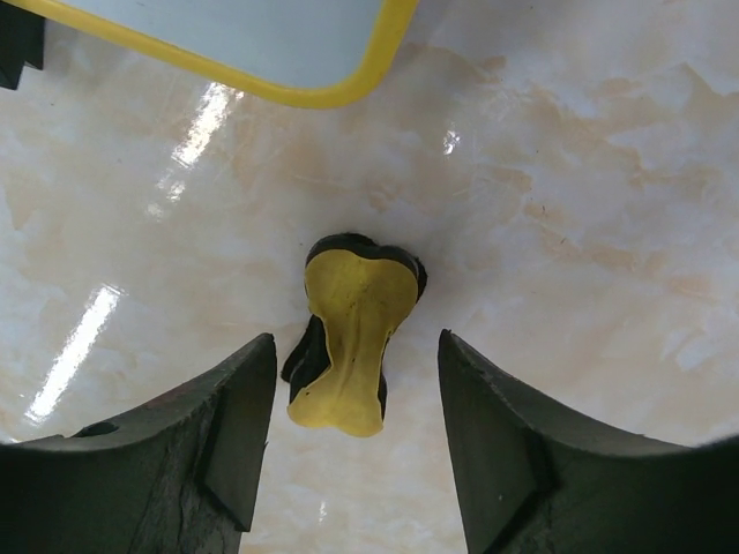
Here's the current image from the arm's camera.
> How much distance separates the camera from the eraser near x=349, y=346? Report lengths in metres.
~0.15 meters
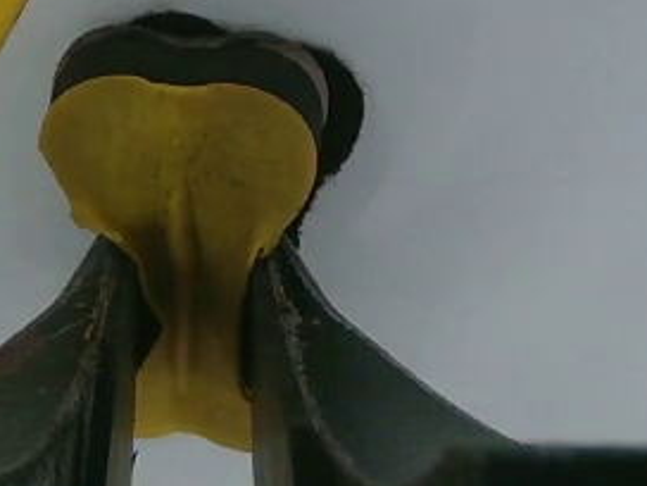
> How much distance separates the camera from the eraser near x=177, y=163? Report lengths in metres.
~0.12 meters
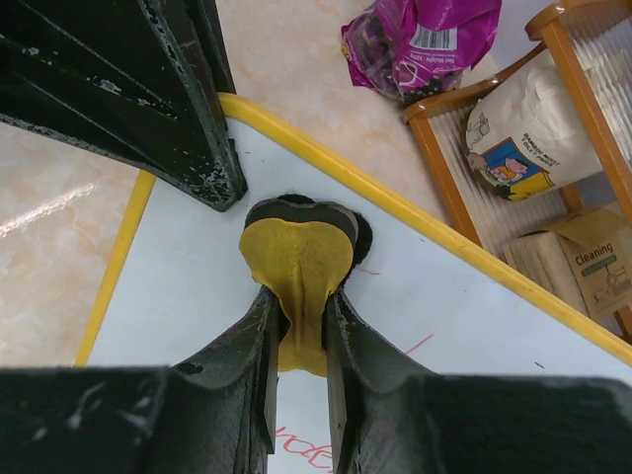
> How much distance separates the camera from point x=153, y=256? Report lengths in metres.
~0.15 meters
